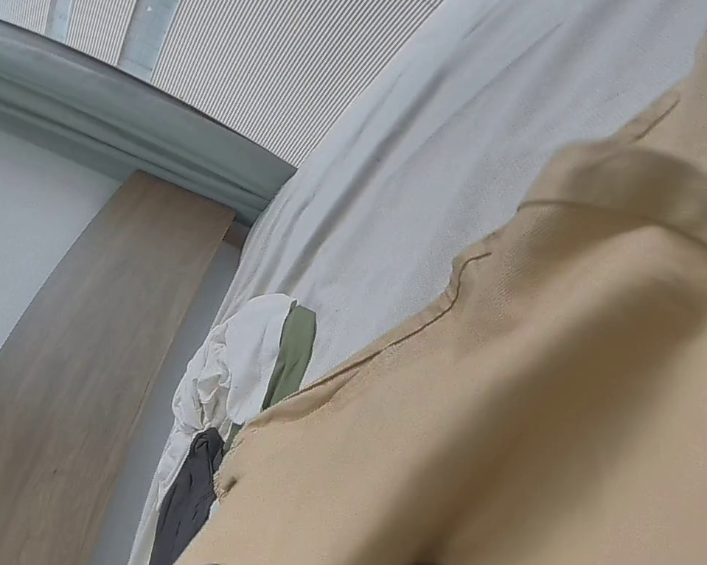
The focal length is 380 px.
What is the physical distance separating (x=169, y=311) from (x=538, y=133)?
0.991m

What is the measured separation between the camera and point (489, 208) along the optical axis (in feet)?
0.805

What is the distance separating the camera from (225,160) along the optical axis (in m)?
1.185

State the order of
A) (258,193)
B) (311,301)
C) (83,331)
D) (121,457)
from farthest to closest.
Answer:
(258,193) > (83,331) > (121,457) > (311,301)

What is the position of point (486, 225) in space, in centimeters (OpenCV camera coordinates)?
(8.2, -3.7, 23.7)

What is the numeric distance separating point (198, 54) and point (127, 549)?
1.366m

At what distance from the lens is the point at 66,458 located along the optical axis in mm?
632

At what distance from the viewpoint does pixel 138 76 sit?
1.122 metres

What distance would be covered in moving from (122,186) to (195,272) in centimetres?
41.3

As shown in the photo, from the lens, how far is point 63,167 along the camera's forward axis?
1138mm

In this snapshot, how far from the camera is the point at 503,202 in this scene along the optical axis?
23.6 cm

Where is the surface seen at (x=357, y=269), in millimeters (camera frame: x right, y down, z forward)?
(4, -13, 375)

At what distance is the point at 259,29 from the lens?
1.017 m

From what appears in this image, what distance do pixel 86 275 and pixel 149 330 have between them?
242 mm

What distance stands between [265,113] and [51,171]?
0.764m

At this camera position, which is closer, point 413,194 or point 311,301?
point 413,194

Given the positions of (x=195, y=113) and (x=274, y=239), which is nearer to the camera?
(x=274, y=239)

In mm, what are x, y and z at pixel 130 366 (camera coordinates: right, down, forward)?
(-556, 189, 838)

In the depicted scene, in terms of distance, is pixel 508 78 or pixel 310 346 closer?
pixel 508 78

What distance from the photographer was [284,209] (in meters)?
0.972

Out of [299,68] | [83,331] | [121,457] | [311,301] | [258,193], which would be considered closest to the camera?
[311,301]

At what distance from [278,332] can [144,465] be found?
2.076ft

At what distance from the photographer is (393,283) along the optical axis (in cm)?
30.4
